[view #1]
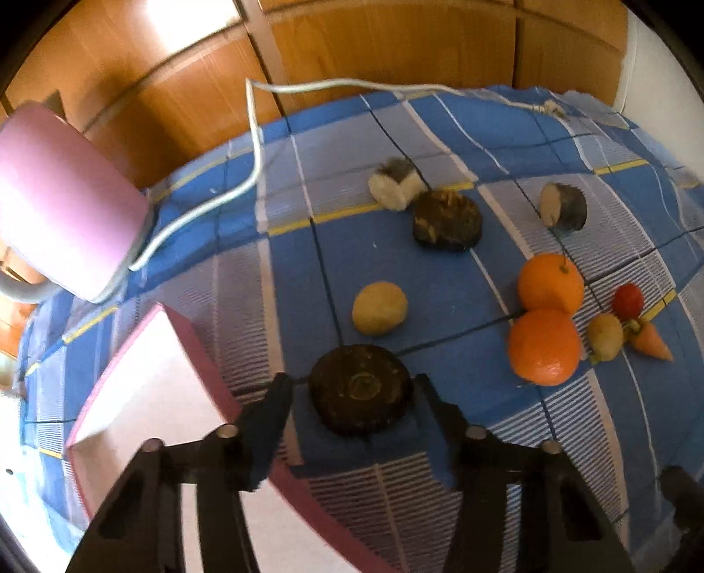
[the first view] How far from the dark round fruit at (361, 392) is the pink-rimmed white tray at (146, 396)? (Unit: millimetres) 158
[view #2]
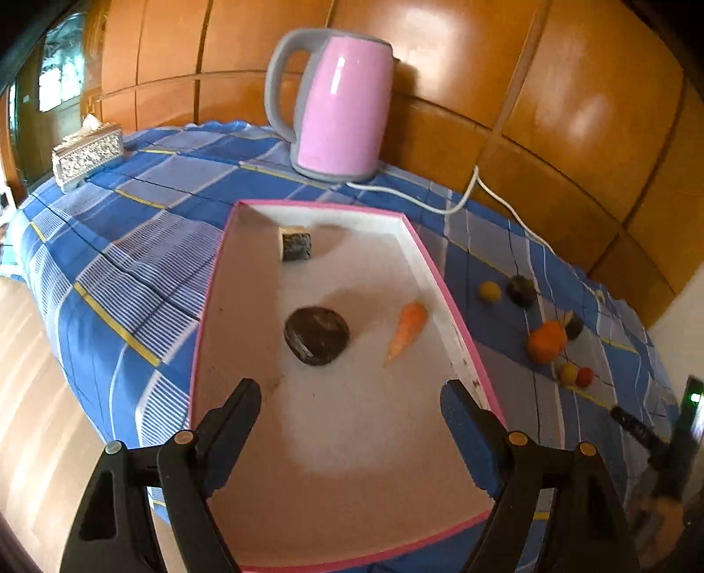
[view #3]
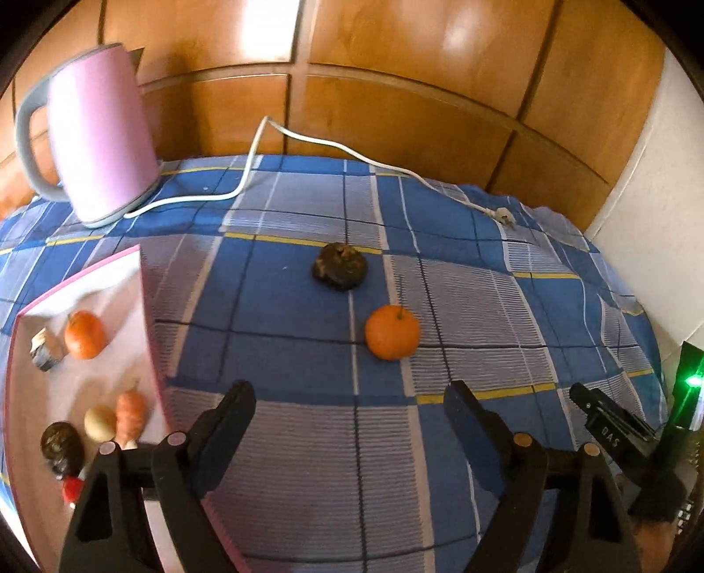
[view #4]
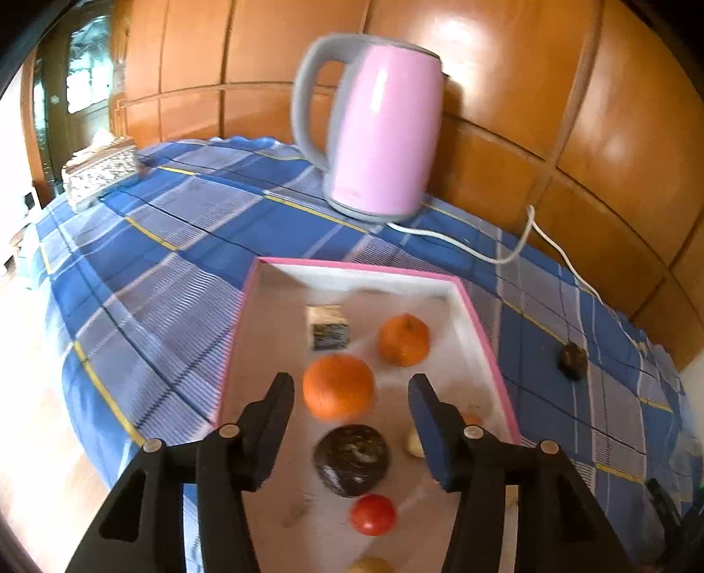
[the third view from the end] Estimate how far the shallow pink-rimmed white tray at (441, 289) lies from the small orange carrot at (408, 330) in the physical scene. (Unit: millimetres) 54
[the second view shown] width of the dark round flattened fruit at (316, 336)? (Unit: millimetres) 41
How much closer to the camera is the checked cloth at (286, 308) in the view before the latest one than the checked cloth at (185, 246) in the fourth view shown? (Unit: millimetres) 51
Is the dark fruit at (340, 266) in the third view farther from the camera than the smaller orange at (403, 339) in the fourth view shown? yes
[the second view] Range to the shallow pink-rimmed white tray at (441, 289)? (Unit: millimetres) 227
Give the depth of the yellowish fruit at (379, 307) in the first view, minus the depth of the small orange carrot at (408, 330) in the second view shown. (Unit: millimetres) -72
